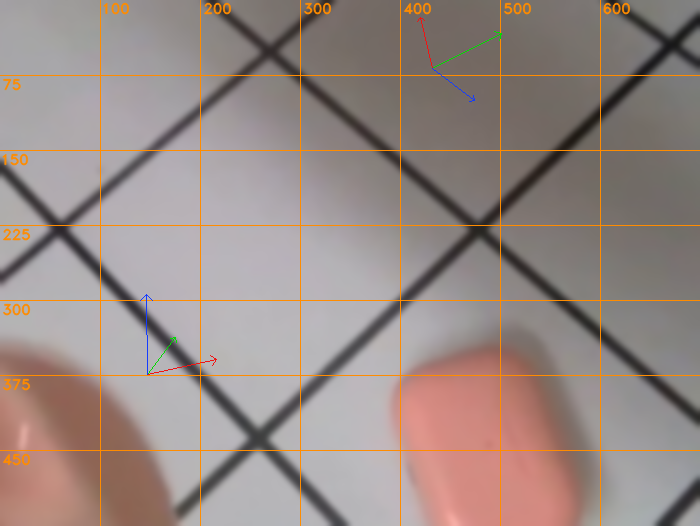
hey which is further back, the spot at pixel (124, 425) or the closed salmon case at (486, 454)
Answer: Looks like the closed salmon case at (486, 454).
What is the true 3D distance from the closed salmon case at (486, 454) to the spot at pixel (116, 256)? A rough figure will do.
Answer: approx 5 inches
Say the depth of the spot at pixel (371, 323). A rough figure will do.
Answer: Maybe 14 inches.
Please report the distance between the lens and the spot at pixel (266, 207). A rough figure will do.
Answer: I'd estimate 14 inches.
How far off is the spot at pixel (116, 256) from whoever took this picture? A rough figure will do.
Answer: Maybe 14 inches.
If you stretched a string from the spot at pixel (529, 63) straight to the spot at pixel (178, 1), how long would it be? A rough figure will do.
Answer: Estimated: 5 inches.
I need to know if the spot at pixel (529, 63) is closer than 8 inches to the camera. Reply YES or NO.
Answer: NO.
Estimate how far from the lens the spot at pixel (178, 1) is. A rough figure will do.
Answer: 15 inches, roughly.
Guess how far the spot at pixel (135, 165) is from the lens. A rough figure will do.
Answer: It's roughly 14 inches from the lens.
